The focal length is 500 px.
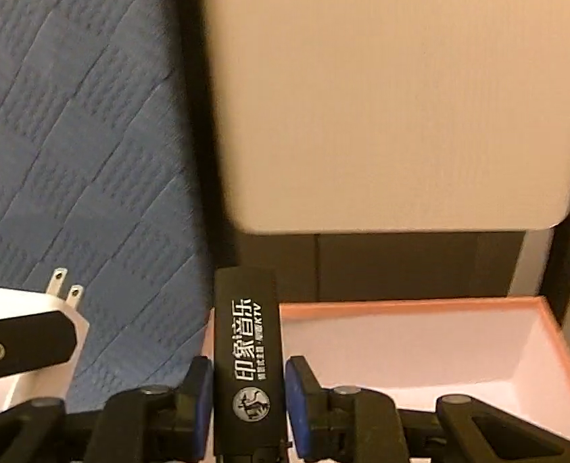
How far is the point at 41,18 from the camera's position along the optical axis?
0.351 meters

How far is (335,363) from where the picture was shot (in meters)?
0.429

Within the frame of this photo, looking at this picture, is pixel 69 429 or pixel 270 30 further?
pixel 270 30

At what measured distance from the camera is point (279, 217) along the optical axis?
1.326ft

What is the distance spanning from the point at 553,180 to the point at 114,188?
1.175 feet

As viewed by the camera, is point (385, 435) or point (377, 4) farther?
point (377, 4)

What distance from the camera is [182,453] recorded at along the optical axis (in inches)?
3.49

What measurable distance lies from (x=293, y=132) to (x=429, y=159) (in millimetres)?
103

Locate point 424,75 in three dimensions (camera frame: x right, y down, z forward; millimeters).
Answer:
(99, -110, 334)

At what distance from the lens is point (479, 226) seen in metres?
0.385

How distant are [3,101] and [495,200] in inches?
16.66

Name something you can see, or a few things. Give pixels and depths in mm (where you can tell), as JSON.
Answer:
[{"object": "beige panel", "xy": [406, 67], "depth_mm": 333}, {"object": "open pink box", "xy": [568, 365]}, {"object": "blue quilted cushion", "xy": [34, 101], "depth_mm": 383}, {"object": "black lighter", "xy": [247, 372], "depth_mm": 133}]

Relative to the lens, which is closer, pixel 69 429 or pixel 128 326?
pixel 69 429

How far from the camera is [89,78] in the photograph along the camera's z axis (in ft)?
1.206

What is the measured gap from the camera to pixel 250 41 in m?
0.339

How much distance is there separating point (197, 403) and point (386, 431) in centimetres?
4.0

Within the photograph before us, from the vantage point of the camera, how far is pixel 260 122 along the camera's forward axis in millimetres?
367

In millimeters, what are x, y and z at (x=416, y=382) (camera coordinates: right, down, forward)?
(122, 136, 436)
